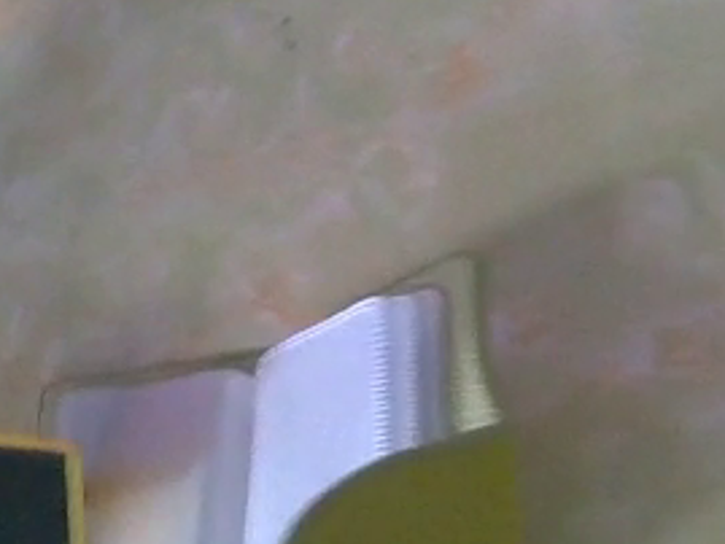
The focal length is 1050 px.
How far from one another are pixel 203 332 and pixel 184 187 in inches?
1.53

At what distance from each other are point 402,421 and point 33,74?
0.20 meters

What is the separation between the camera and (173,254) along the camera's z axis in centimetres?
26.0

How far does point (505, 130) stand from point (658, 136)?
0.109 ft

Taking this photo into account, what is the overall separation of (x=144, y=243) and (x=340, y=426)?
0.11 metres

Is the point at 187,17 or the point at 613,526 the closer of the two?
the point at 613,526

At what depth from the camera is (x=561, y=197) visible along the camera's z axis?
0.20 metres

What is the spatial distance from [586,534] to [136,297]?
133 millimetres

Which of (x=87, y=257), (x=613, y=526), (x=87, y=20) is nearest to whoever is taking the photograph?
(x=613, y=526)

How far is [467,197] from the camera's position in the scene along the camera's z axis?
0.21 meters

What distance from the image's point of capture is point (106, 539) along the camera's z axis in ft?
0.81

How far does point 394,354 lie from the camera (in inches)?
6.42

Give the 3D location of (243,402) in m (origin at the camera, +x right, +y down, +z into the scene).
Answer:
(-0.025, 0.028, 0.225)

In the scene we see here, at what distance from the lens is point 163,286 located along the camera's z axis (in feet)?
0.85

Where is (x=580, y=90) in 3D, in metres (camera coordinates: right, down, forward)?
(0.043, -0.035, 0.203)

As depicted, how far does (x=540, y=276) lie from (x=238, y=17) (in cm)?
11.4

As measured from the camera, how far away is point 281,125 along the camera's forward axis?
249mm

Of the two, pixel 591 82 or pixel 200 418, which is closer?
pixel 591 82

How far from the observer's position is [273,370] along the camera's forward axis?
0.679 feet

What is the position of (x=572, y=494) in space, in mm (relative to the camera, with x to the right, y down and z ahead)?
(37, 40, 182)

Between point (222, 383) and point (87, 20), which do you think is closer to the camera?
point (222, 383)

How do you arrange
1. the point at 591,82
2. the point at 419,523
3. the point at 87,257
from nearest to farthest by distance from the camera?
the point at 419,523 → the point at 591,82 → the point at 87,257

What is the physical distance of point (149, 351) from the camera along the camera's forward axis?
25.7 cm
